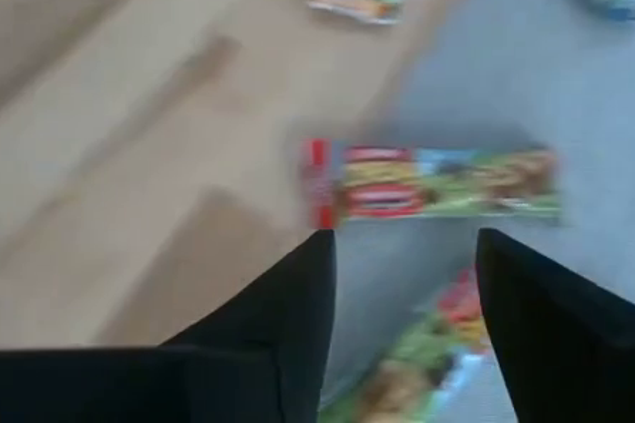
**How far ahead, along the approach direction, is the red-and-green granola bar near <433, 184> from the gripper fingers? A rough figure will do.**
0.09m

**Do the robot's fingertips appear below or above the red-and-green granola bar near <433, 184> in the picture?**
below

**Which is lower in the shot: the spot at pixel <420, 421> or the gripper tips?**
the spot at pixel <420, 421>

